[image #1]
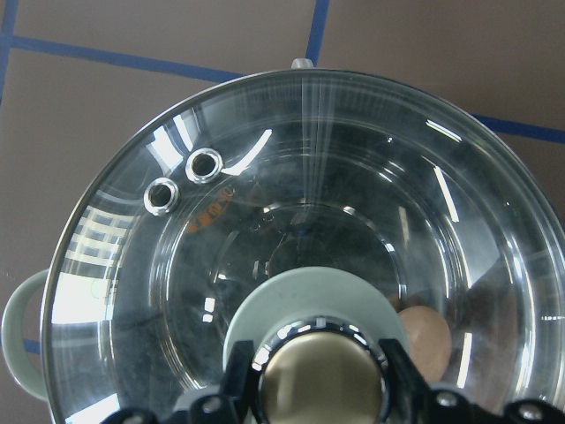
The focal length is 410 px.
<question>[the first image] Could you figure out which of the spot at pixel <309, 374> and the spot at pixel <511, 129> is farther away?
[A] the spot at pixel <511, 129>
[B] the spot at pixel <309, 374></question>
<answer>A</answer>
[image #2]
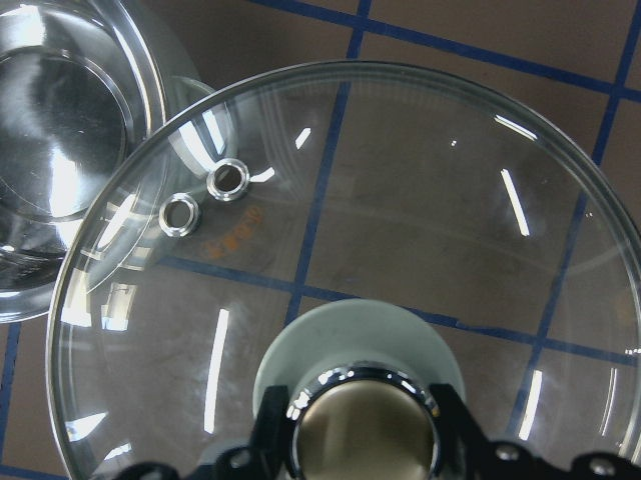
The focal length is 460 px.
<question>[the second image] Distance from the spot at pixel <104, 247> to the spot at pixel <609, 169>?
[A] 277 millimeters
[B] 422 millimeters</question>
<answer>B</answer>
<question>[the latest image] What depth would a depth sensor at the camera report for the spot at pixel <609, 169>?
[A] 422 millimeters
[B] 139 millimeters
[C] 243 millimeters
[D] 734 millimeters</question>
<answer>A</answer>
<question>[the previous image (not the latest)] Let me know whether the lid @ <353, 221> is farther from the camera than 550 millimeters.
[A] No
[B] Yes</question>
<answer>A</answer>
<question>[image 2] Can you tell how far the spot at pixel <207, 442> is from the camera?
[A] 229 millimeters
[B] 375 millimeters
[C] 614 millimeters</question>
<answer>A</answer>
